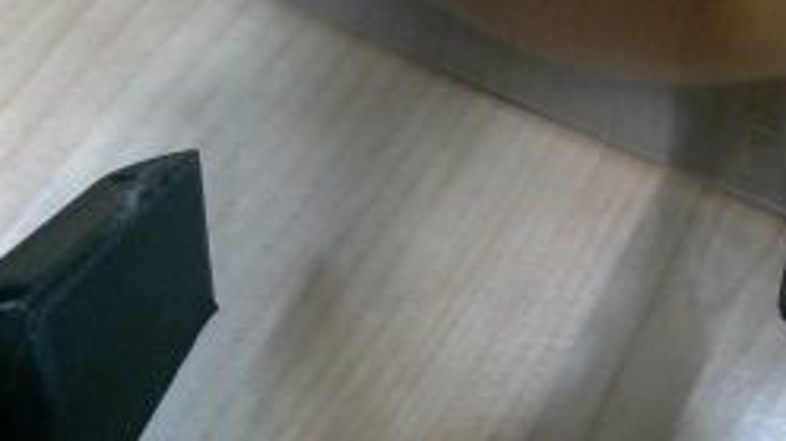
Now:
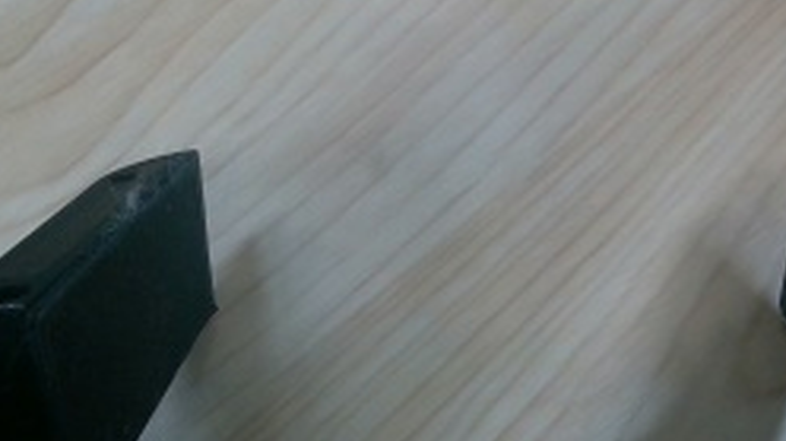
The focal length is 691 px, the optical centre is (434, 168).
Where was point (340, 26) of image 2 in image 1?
out of view
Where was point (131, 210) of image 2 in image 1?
on the gripper
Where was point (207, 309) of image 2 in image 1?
on the gripper
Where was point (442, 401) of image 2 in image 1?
out of view
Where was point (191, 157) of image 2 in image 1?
on the gripper
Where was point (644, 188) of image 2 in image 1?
out of view
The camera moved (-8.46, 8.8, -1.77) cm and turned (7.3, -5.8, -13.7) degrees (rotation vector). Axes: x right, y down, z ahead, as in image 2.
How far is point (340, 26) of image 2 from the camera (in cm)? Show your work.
In image 1: out of view, so can't triangulate
Depth ≈ 12.2 cm
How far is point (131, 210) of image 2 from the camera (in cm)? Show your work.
In image 1: it moves with the camera, so can't triangulate
Depth ≈ 7.4 cm
